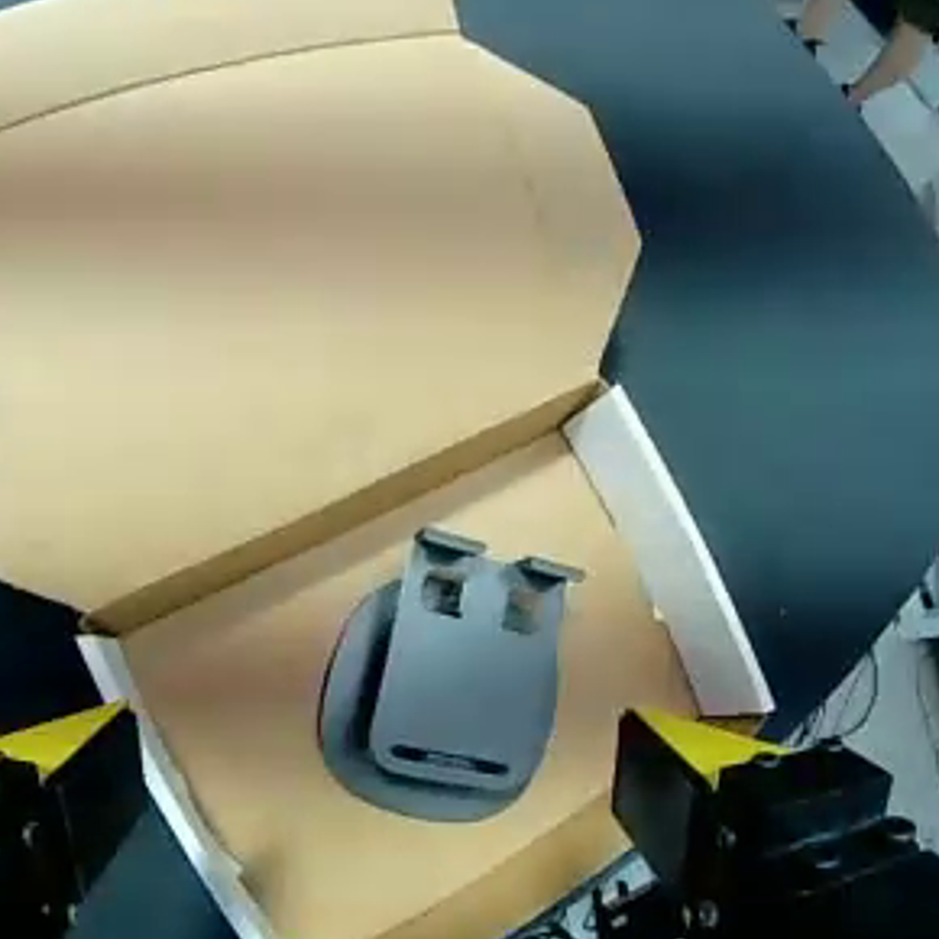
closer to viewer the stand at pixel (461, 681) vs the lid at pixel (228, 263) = the lid
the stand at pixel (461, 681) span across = 76 mm
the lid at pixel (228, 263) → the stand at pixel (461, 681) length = 145 mm
